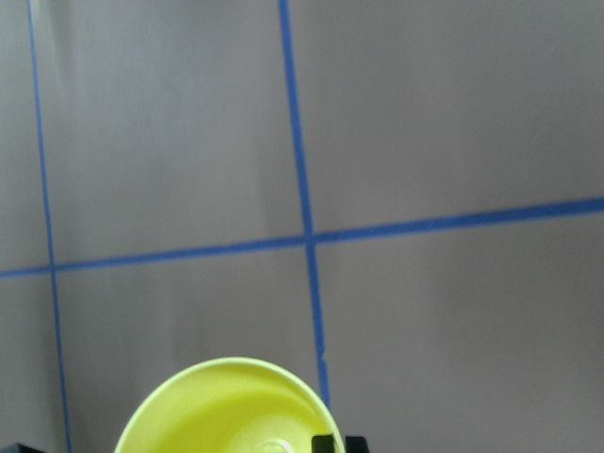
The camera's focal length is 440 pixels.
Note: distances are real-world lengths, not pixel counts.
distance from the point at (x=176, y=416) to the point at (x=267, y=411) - 4.4 cm
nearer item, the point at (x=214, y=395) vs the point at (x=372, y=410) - the point at (x=214, y=395)
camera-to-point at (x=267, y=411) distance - 21.2 cm
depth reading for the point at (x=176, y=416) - 19.2 cm
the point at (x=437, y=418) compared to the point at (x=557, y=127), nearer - the point at (x=557, y=127)
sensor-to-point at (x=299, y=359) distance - 40.0 cm
